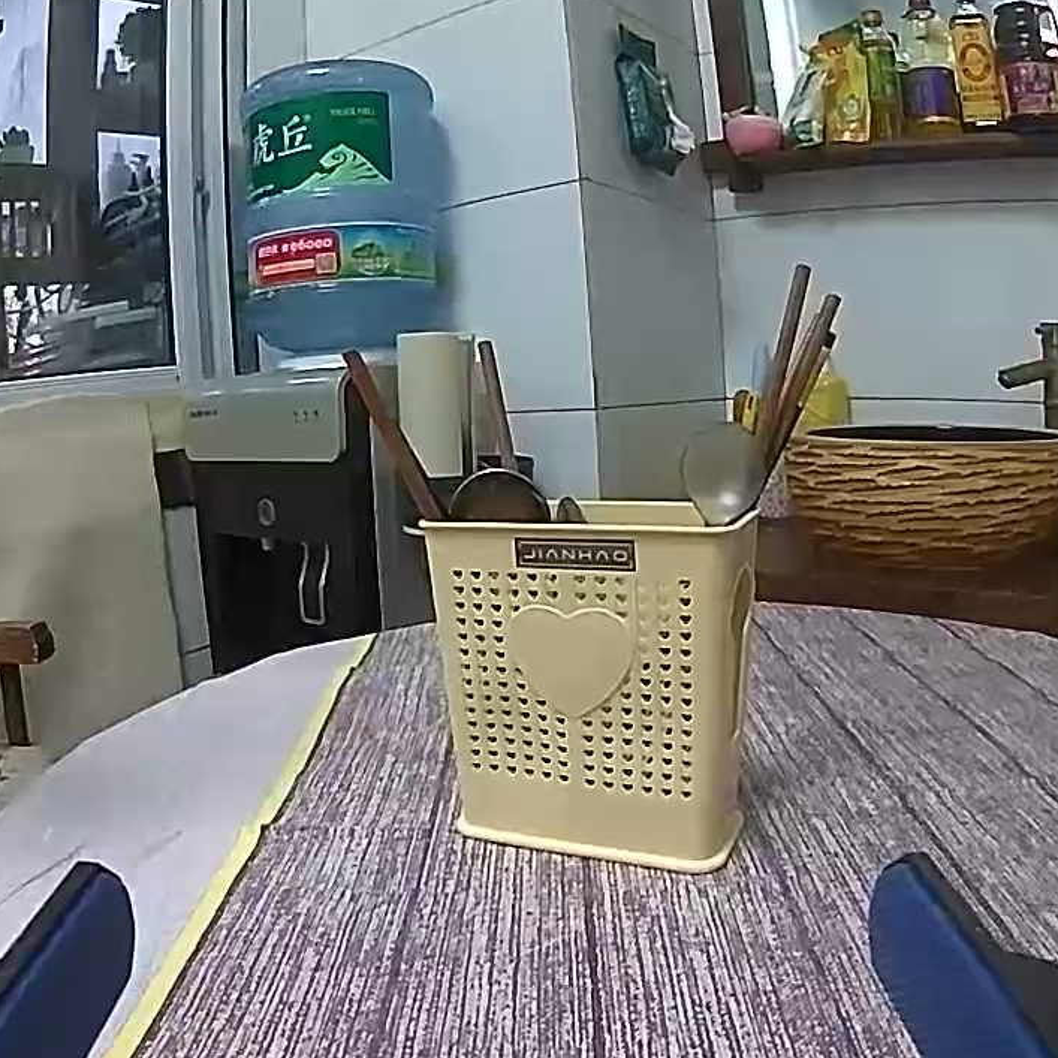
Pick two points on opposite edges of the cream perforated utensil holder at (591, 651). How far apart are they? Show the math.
Actual size ≈ 13.4 cm
Edge pixels: (445, 679), (742, 688)
Size in pixels = √((742 - 445)² + (688 - 679)²) = 297 px
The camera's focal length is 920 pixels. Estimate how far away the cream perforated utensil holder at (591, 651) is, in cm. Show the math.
Distance from the camera = focal length · actual size / size in pixels = 920 · 13.4 / 297 = 41.5 cm
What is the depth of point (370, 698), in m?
0.633
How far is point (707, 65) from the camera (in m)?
1.293
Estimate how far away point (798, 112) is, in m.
1.160
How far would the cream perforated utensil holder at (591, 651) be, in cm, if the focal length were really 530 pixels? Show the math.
Distance from the camera = focal length · actual size / size in pixels = 530 · 13.4 / 297 = 23.9 cm
